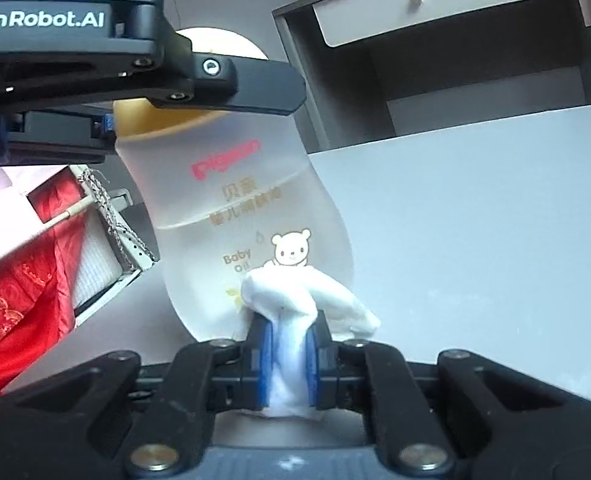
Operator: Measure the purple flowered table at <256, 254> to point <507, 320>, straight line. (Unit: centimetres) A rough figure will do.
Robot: not in the image
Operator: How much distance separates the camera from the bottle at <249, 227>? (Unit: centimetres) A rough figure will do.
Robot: approx. 16 cm
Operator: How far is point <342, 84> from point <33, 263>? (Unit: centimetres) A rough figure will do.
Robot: approx. 108 cm
